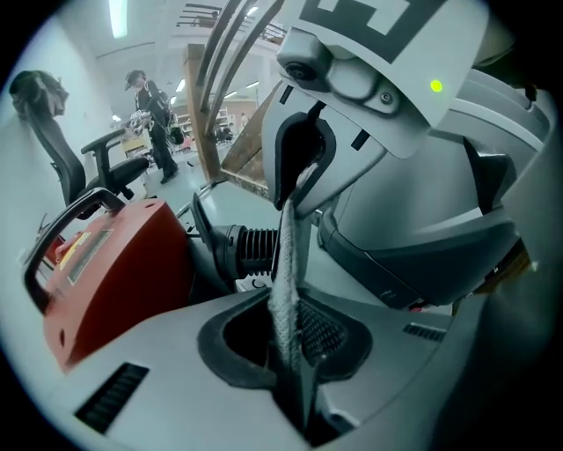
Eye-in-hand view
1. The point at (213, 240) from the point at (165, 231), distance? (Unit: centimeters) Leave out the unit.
4.3
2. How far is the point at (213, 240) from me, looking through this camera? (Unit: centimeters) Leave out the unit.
11.4
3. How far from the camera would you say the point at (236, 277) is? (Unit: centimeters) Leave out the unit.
11.6
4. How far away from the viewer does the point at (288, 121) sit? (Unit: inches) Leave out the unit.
3.4
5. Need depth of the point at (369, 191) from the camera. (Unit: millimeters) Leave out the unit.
322
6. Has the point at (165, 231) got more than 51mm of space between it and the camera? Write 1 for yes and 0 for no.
1
